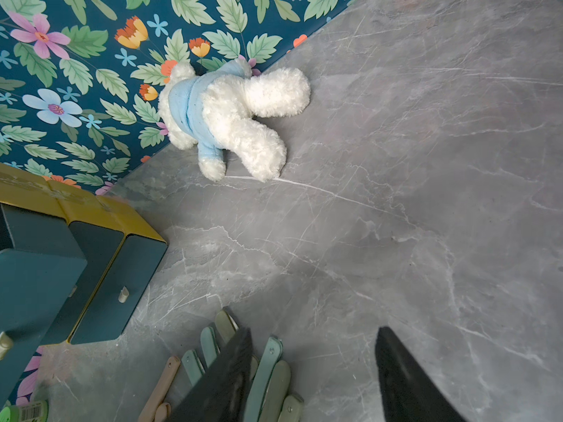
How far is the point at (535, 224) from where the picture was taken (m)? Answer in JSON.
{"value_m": 0.198}
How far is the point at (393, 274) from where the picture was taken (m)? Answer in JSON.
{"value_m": 0.254}
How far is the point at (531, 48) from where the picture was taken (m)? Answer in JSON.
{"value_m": 0.240}
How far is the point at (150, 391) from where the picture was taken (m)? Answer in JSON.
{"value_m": 0.401}
